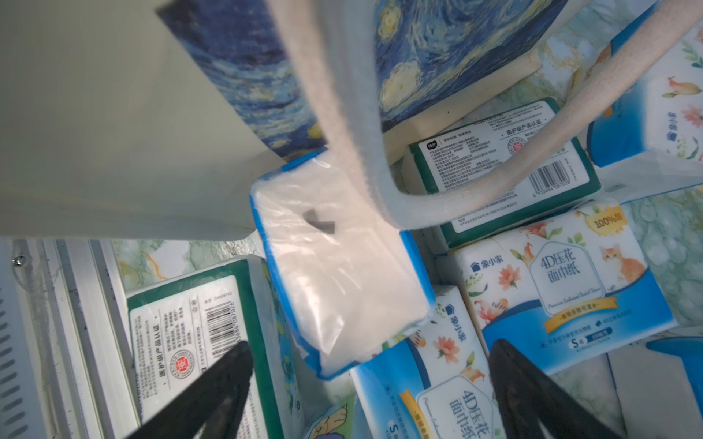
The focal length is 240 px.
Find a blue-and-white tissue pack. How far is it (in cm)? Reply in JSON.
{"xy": [348, 269], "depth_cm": 11.9}
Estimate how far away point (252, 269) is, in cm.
19.8
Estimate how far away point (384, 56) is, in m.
0.125
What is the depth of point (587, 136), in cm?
22.4
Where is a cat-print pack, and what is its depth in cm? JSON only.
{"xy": [557, 284], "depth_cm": 17.8}
